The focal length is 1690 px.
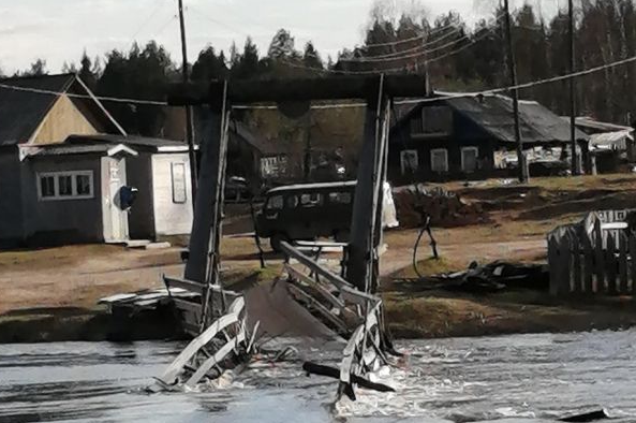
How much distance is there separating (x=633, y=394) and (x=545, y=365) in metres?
4.60

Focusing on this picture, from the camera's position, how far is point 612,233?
34430 millimetres

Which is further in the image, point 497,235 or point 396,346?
point 497,235

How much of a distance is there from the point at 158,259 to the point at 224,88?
75.9 feet

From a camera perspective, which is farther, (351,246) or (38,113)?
(38,113)

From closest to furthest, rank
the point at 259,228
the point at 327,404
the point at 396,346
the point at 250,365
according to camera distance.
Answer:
the point at 327,404 < the point at 250,365 < the point at 396,346 < the point at 259,228

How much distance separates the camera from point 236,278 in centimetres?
3889

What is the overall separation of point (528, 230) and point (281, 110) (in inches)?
1191

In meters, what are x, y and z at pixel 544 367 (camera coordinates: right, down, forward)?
(3.35, 2.31, 25.04)

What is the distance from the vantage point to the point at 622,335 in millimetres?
30046

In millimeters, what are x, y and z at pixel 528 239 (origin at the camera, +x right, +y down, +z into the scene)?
(6590, 891, 53025)

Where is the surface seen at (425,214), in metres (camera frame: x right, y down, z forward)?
(3.66, 0.09, 57.73)

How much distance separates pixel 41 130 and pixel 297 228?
1137cm

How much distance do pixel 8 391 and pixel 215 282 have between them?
450cm

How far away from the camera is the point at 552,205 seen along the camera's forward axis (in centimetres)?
6604

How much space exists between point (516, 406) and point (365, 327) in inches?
123

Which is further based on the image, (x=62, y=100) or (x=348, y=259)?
(x=62, y=100)

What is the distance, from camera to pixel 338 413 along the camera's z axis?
19.4 metres

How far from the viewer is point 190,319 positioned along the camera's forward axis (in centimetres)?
3226

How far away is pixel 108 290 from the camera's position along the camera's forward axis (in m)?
40.7

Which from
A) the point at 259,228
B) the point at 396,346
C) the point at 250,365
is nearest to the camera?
the point at 250,365

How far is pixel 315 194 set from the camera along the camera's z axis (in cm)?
5069

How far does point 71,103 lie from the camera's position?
5973cm
